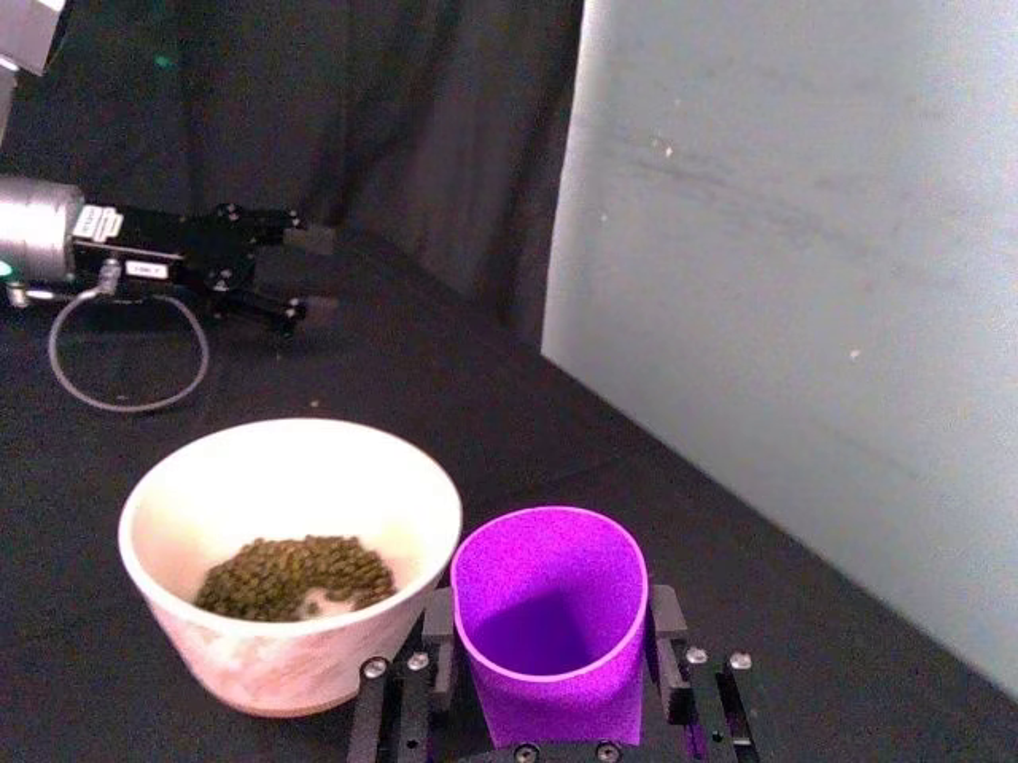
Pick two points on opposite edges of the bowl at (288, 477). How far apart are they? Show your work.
Actual size: about 13.0 cm
Edge pixels: (180, 655), (397, 438)
Size in pixels = sqrt((397 - 180)^2 + (655 - 438)^2) = 307 px
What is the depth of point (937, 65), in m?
0.56
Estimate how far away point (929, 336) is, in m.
0.60
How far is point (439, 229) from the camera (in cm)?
96.3
